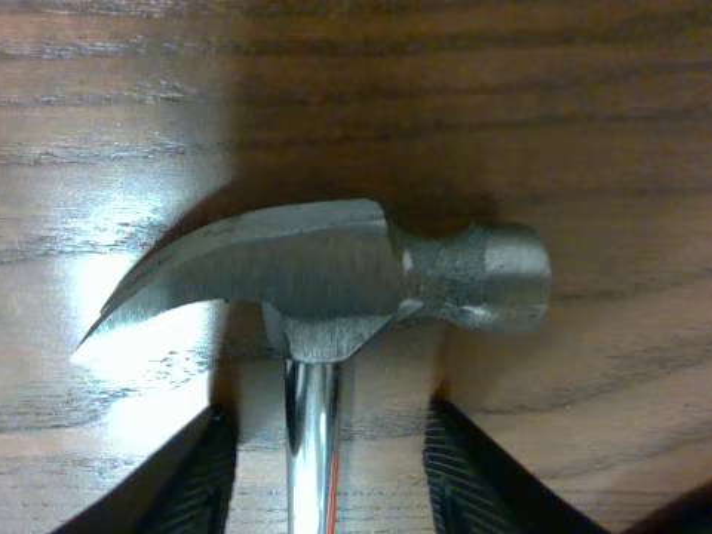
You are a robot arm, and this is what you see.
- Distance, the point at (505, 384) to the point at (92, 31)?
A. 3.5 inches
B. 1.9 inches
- A. 3.5 inches
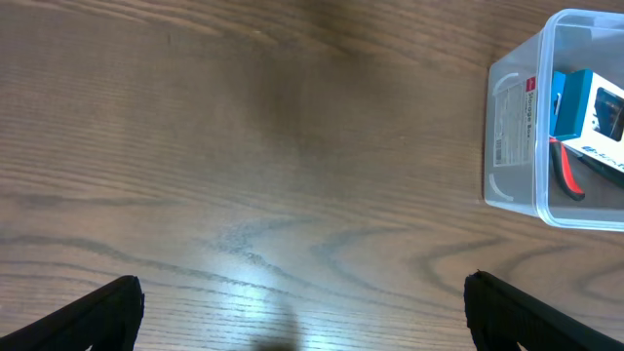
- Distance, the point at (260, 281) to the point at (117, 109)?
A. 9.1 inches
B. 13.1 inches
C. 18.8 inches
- A. 9.1 inches
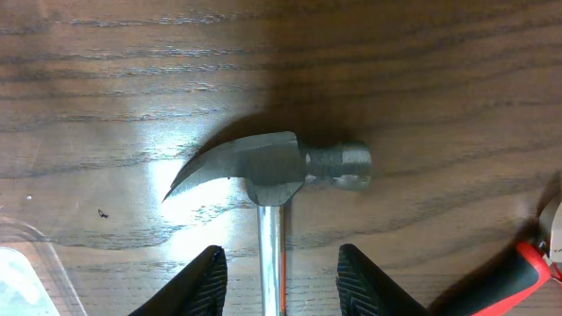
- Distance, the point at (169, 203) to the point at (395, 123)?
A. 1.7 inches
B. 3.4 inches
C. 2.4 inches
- B. 3.4 inches
